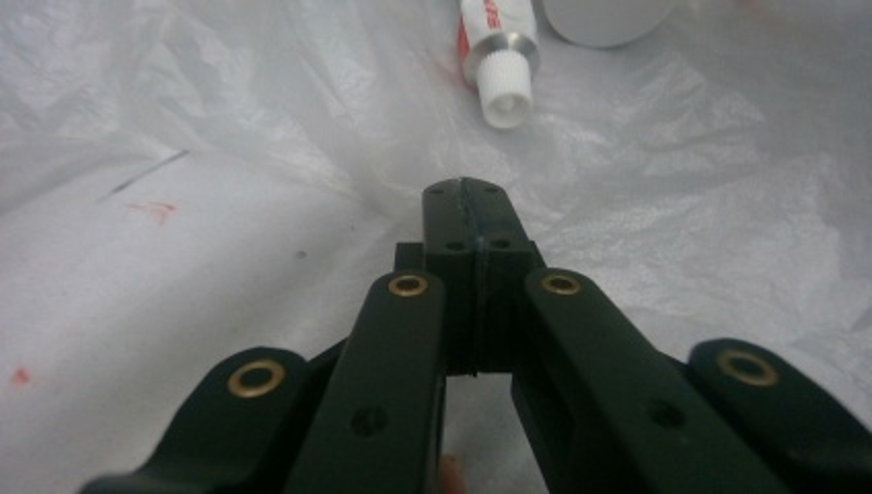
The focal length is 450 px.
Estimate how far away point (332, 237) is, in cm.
11.2
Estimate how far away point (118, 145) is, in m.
0.120
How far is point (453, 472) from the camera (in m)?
0.090
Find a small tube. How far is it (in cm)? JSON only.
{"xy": [498, 48], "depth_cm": 12.4}
